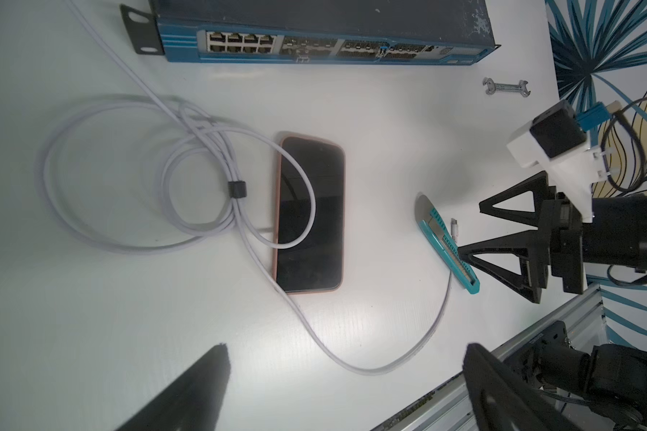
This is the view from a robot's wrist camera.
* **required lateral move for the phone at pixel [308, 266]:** left
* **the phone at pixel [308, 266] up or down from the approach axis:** down
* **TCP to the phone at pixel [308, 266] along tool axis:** 136 mm
